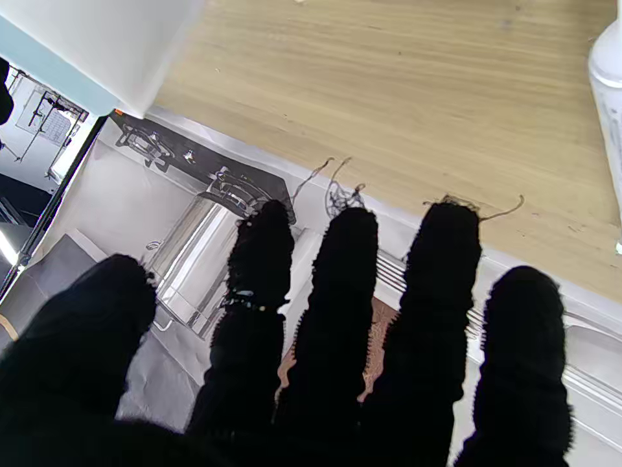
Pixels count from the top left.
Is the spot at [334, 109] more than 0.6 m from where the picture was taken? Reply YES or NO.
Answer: NO
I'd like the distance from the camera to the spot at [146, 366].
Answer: approximately 0.686 m
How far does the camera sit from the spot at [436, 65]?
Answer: approximately 0.210 m
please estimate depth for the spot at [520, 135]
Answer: approximately 0.228 m
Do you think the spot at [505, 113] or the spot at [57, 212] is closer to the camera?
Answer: the spot at [505, 113]
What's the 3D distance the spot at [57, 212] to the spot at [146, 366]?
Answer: approximately 0.677 m
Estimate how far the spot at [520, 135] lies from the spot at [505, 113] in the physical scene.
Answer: approximately 0.023 m
